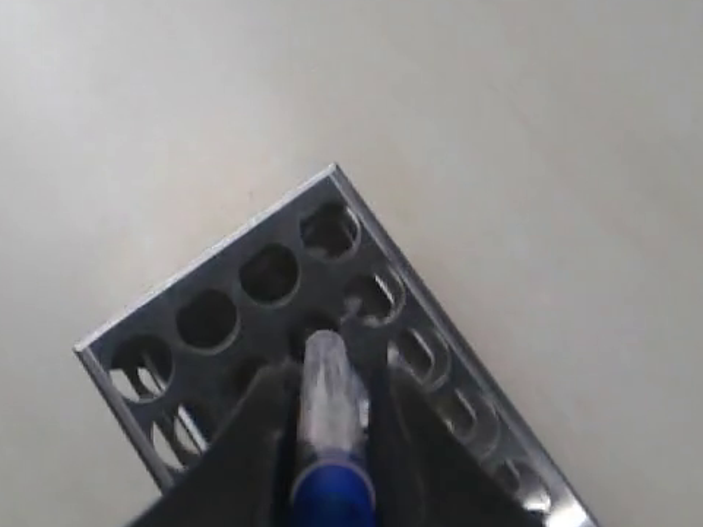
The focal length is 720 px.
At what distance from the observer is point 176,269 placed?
33.4cm

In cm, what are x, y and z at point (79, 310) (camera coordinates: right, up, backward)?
(-12.4, -2.1, -33.0)

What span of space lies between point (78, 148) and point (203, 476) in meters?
0.29

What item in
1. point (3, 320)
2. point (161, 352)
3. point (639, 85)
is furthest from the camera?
point (639, 85)

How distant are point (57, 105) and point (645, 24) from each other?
0.962ft

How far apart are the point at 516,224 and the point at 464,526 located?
0.919ft

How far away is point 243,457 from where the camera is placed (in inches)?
3.45

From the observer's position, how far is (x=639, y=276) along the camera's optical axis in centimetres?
34.0

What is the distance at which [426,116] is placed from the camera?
0.35 metres

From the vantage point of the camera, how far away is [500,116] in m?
0.35

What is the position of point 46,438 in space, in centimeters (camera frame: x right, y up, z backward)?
(-13.4, -7.7, -32.0)

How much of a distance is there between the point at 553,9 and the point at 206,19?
0.572 feet

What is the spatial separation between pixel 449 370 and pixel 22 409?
7.73 inches

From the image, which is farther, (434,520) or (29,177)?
(29,177)

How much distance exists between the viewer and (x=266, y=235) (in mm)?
249

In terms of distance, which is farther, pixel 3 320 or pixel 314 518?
pixel 3 320

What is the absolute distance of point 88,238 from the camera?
1.099 feet

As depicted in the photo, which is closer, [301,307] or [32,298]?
[301,307]

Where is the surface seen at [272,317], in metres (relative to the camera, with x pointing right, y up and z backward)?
(-0.027, -0.018, -0.245)

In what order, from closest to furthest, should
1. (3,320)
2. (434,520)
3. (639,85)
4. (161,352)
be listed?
(434,520) < (161,352) < (3,320) < (639,85)

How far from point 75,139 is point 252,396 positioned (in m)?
0.28

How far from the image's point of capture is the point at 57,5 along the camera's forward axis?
0.35m

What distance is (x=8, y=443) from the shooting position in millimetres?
320
